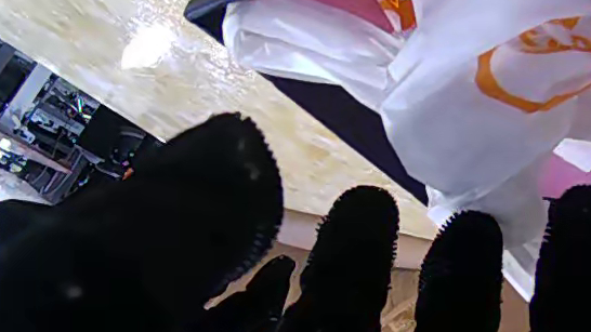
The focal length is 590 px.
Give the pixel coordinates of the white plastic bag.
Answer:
(511, 74)

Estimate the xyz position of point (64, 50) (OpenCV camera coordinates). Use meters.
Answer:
(-0.228, -0.114, 0.647)

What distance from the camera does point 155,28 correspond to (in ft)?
1.462

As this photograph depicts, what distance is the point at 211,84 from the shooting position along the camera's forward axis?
1.633 ft

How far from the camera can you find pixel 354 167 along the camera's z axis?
0.488m

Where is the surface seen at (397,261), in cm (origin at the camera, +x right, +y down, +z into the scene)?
(11.3, 10.4, 63.1)

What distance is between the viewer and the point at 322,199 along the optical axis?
65.0cm

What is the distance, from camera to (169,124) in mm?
715

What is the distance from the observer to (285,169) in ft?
2.018

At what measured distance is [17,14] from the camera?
610mm

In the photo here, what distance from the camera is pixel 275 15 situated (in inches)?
5.62
